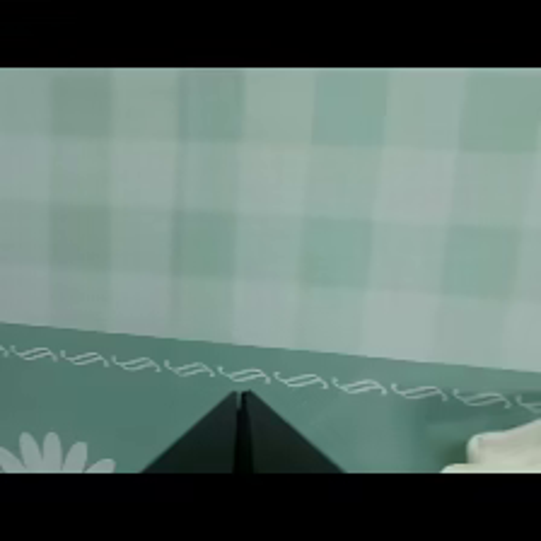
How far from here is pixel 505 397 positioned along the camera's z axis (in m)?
0.339

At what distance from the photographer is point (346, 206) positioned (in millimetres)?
331

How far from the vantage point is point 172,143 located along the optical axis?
34.1 centimetres

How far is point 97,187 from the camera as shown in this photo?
0.355 metres

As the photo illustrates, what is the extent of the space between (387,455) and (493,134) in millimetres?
203

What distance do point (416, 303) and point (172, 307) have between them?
0.504 feet

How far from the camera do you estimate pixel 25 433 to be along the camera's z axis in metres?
0.399

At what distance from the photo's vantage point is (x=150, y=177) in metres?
0.348

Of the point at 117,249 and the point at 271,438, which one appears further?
the point at 117,249

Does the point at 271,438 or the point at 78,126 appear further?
the point at 78,126

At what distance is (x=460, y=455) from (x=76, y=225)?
0.286m

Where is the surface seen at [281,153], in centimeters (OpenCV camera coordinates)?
(2.8, -8.8, 33.1)

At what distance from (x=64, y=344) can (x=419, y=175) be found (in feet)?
0.835

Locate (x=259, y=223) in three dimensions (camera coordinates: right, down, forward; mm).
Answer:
(15, -48, 342)

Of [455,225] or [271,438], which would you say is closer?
[271,438]

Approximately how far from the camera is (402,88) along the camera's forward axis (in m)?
0.313

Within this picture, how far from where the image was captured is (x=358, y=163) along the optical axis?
1.066 feet

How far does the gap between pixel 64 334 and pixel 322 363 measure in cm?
17.7

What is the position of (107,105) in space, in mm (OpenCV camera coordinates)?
(-79, -121, 343)

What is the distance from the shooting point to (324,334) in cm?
35.1

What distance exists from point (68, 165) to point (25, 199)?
0.126 feet
